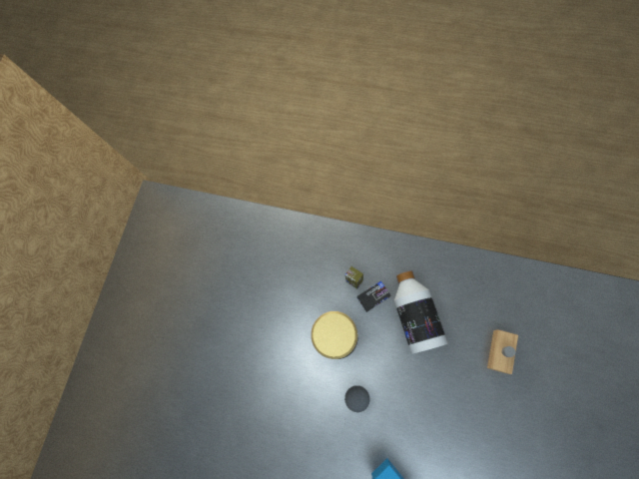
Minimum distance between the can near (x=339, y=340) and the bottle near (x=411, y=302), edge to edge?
3.1 inches

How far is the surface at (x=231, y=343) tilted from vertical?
90 deg

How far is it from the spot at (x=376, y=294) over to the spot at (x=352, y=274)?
2.7 inches

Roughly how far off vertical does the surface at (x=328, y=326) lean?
90 deg

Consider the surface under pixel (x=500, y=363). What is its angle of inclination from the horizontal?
1 deg

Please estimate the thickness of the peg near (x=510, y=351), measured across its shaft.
0.7 inches

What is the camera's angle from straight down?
17 deg

